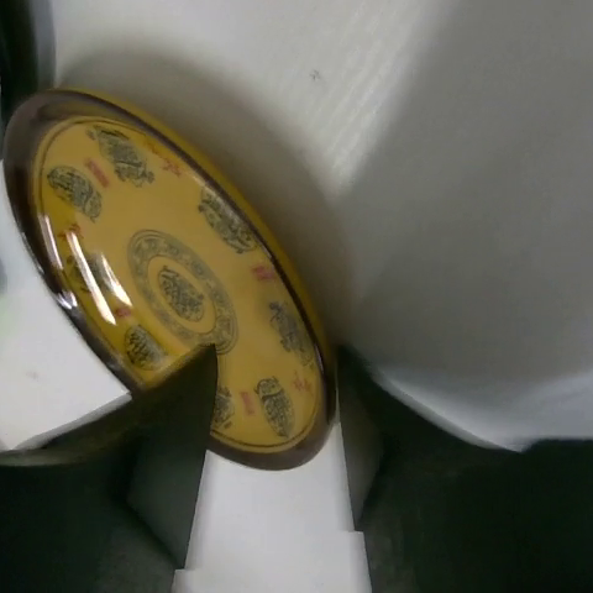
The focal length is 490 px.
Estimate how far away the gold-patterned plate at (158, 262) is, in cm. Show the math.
Physical span ≈ 14.6 cm
Opposite edges: (31, 99), (310, 455)
Span in pixels = √((310 − 31)² + (455 − 99)²) = 452 px
Distance = focal length × physical span ÷ span in pixels = 490 × 14.6 ÷ 452 = 15.8 cm
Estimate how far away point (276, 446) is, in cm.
17.9
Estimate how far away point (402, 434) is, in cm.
8.2
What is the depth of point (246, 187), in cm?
13.1
